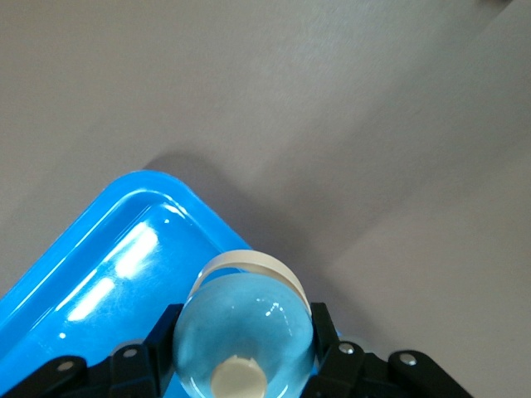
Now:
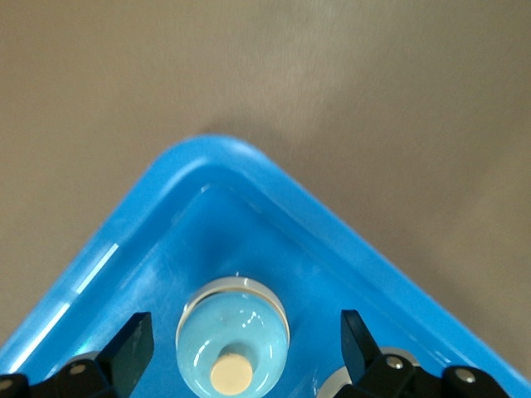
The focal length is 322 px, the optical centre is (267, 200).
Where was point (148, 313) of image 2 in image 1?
on the gripper
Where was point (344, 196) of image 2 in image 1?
[268, 221]
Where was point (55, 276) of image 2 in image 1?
[37, 259]
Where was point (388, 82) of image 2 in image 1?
[312, 131]
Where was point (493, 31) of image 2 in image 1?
[407, 95]
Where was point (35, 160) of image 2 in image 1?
[26, 170]
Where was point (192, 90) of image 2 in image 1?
[149, 126]
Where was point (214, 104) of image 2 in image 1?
[166, 138]
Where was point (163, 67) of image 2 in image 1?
[128, 106]
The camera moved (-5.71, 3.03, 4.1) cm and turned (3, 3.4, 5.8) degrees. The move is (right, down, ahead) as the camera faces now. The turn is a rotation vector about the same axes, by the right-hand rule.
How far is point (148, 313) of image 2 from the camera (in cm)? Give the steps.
Match in image 1: it moves with the camera, so can't triangulate
Depth by eye ≈ 14.7 cm
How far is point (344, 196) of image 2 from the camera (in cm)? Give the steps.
Match in image 1: (268, 221)
Lens distortion: small
Without the rotation = (268, 221) rotated by (-3, -3.4, -5.8) degrees = (252, 239)
Shift in x = 252 - 344 = -92 px
Pixels from centre = 252 - 267 = -15 px
Depth = (focal length * move right - pixels from centre * move ahead) / shift = (322 * (-5.71) - (-15) * 4.1) / (-92) = (-1838.62 - (-61.5)) / (-92) = -1777.12 / (-92) = 19.3 cm
